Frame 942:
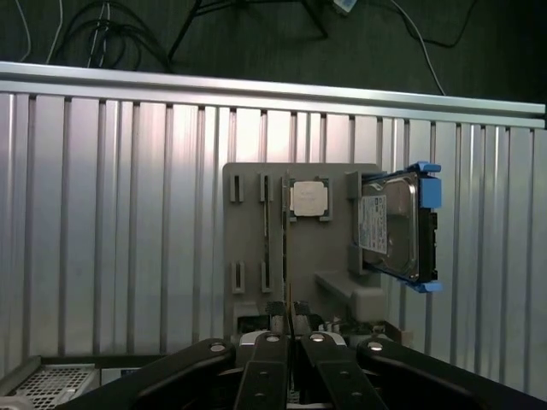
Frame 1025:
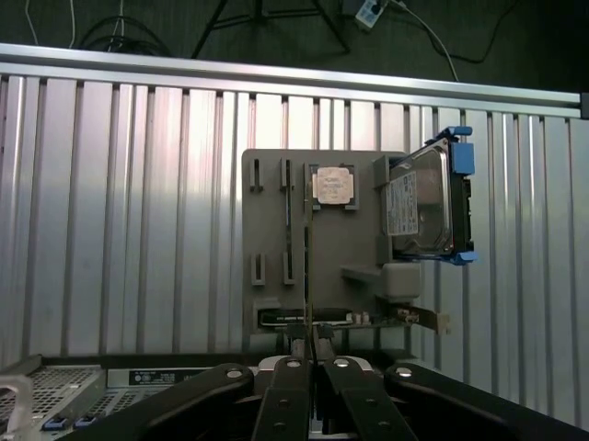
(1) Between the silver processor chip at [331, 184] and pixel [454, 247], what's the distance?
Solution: about 16.9 centimetres
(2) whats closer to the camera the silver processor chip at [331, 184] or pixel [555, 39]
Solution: the silver processor chip at [331, 184]
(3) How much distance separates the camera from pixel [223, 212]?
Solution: about 43.0 centimetres
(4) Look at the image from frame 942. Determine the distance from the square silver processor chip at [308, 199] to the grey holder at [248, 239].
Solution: about 9.0 centimetres
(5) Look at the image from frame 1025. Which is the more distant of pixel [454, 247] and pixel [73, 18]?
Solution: pixel [73, 18]
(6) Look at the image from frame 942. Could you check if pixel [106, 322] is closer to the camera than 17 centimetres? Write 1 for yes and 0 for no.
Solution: 0
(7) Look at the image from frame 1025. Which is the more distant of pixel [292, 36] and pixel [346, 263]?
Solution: pixel [292, 36]
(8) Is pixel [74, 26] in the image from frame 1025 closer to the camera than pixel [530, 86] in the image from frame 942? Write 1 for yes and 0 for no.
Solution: 1
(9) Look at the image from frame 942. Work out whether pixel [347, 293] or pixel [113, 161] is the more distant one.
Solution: pixel [113, 161]
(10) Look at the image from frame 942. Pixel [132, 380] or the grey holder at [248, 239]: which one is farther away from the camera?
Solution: the grey holder at [248, 239]
